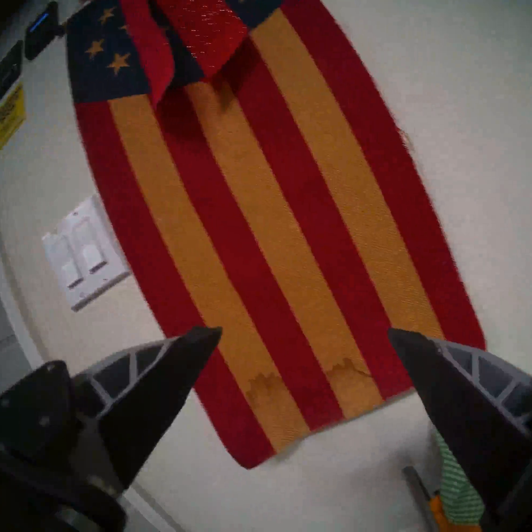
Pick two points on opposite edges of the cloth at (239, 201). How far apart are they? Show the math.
Real size ≈ 33.6 cm
Edges: (126, 256), (395, 126)
Size in pixels = √((395 - 126)² + (256 - 126)²) = 299 px
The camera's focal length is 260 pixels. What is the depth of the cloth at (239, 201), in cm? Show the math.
Distance = focal length · real size / size in pixels = 260 · 33.6 / 299 = 29.2 cm
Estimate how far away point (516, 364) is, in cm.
30.8
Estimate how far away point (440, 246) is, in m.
0.29
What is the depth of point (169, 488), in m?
0.34
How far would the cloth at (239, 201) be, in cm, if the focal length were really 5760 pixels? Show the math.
Distance = focal length · real size / size in pixels = 5760 · 33.6 / 299 = 647.3 cm
